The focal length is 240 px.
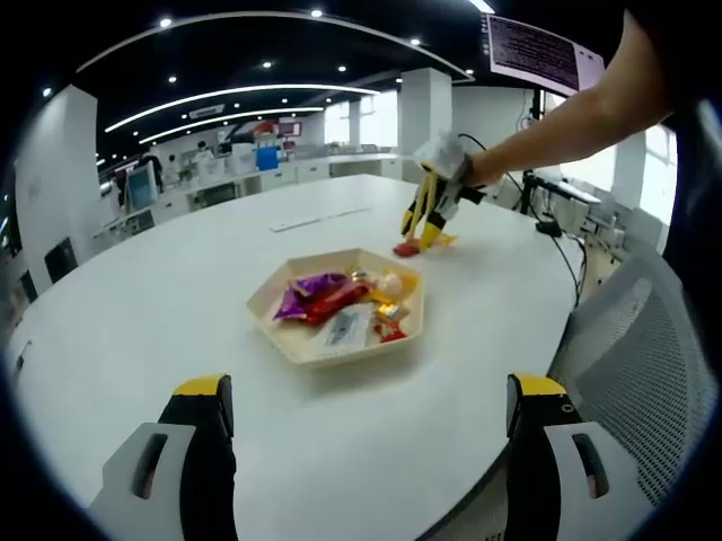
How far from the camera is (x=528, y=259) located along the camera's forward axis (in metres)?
0.42

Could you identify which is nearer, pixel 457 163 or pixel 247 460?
pixel 247 460

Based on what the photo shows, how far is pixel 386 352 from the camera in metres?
0.24

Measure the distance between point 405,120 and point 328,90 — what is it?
102.94 inches

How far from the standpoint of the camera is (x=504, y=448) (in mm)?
132

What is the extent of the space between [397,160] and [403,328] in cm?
331.3

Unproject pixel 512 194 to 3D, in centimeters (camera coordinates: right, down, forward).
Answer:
(146.3, -81.5, 200.8)

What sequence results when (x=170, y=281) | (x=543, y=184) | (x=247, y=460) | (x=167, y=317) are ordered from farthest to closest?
(x=543, y=184) > (x=170, y=281) > (x=167, y=317) > (x=247, y=460)

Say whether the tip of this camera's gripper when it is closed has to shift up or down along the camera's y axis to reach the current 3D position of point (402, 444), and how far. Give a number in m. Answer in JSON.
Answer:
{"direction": "down", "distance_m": 0.081}

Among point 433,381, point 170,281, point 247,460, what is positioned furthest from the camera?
point 170,281

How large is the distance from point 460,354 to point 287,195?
89.2cm

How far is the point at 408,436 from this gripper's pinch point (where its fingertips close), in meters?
0.09

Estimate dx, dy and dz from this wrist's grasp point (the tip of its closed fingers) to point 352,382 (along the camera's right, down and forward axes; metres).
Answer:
(-0.012, 0.049, 0.080)

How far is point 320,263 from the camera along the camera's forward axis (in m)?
0.35

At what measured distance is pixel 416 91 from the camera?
347.5 centimetres

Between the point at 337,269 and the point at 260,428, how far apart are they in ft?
0.82

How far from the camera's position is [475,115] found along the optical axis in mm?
3834

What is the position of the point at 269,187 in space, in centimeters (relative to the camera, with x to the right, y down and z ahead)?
(-101.3, -88.2, 216.0)

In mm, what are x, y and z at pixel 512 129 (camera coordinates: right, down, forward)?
(2809, -2841, 3376)

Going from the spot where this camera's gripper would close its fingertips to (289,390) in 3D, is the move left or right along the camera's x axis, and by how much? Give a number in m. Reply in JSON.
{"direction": "left", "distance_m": 0.070}

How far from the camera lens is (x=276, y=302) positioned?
288mm

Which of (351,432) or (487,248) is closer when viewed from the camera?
(351,432)

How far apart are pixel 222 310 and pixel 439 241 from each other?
0.41 meters

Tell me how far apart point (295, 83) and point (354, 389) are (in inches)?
232.89

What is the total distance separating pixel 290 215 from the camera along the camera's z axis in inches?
25.47

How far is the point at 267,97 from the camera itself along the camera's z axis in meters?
4.49

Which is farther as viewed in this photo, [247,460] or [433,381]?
[433,381]
